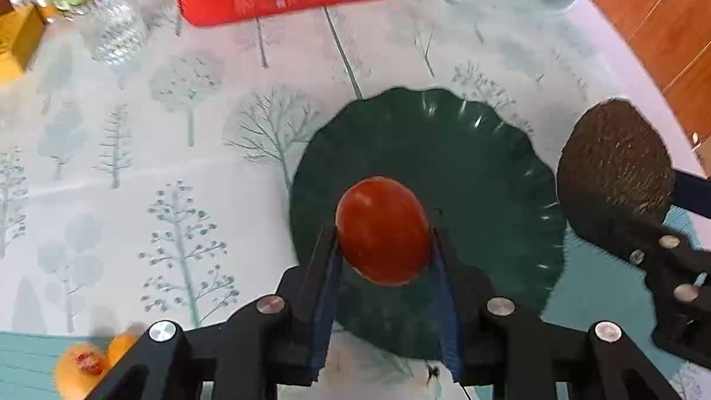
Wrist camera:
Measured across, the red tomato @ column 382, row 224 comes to 0.029 metres.
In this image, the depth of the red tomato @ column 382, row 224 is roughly 0.107 metres.
